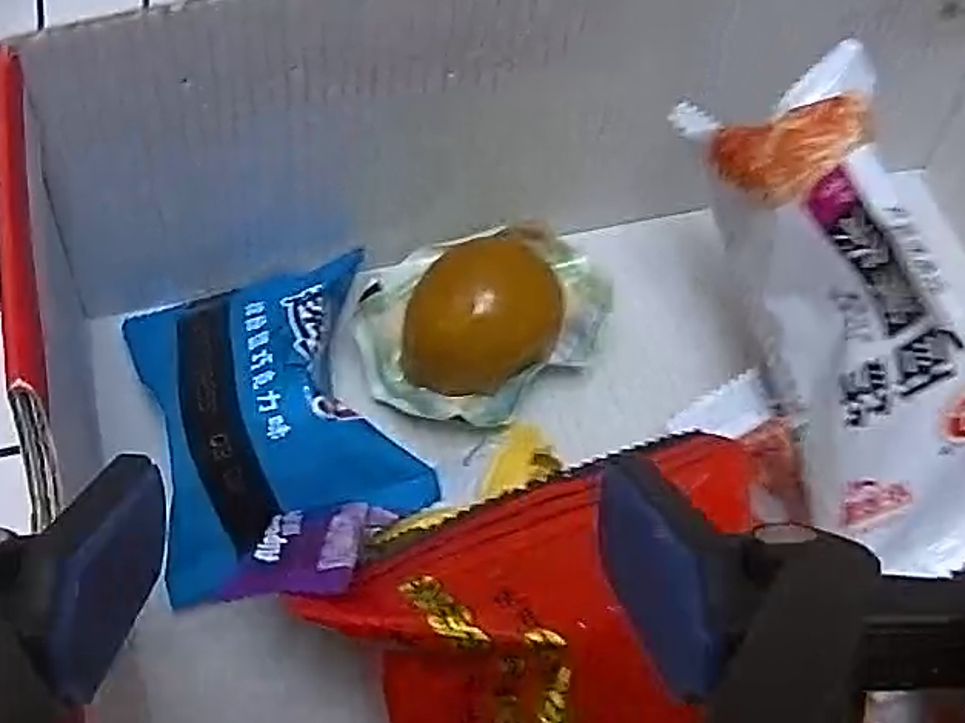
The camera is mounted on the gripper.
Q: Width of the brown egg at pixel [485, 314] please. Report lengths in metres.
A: 0.044 m wide.
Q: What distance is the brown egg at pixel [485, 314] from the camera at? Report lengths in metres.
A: I'd estimate 0.286 m.
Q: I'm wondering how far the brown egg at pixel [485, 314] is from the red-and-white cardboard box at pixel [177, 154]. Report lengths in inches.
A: My estimate is 3.4 in.
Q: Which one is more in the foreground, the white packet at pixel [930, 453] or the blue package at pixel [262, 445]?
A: Closer: the white packet
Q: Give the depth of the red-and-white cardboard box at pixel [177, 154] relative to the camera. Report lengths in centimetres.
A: 26.9 cm or so.
